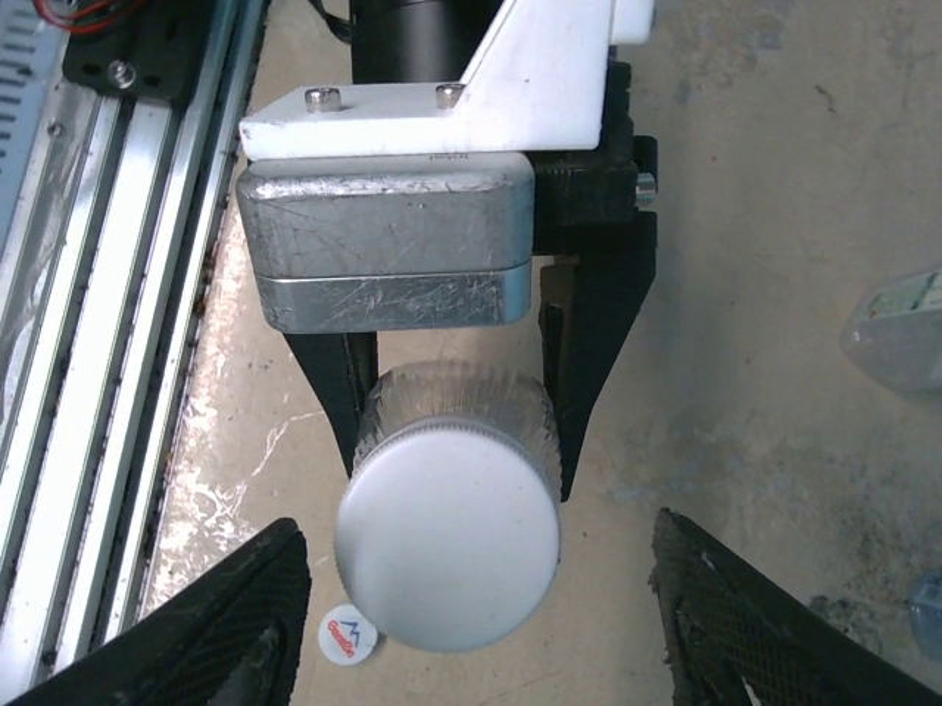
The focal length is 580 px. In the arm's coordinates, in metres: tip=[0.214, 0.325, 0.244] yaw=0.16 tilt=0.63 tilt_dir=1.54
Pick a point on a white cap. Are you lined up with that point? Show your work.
White cap: pixel (446, 537)
Where the gripper would land, going straight down: (480, 546)
Gap right in the image: about -0.005 m
Gap up in the image: about 0.001 m
Image right, in the arm's axes = (cos(yaw), sin(yaw)) = (cos(0.16), sin(0.16)) = (0.987, 0.159)
Image up, in the arm's axes = (-sin(yaw), cos(yaw)) = (-0.159, 0.987)
Move = gap right * image right + gap up * image up = -0.005 * (0.987, 0.159) + 0.001 * (-0.159, 0.987) = (-0.005, 0.000) m
Goal = tip + move = (0.214, 0.325) + (-0.005, 0.000) = (0.209, 0.325) m
Length of the move = sqrt((-0.005)^2 + 0.000^2) = 0.005 m
Lined up (within 0.02 m)? 0.005 < 0.02, so yes
